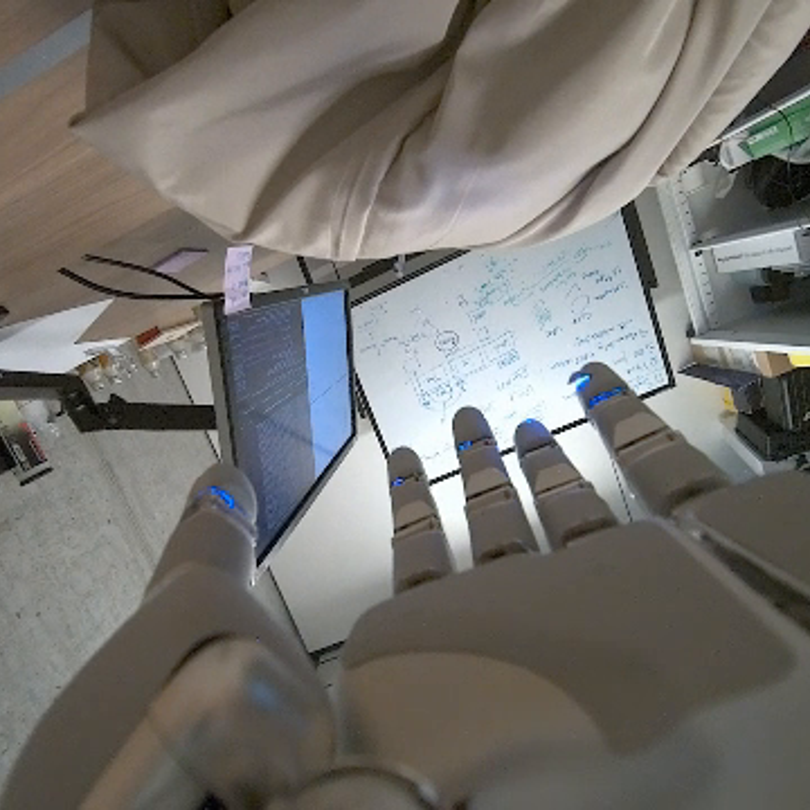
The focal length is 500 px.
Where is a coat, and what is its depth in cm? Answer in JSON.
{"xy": [482, 113], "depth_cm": 18.8}
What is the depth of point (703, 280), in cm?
198.0
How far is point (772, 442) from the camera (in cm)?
192.8
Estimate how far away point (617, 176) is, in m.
0.214
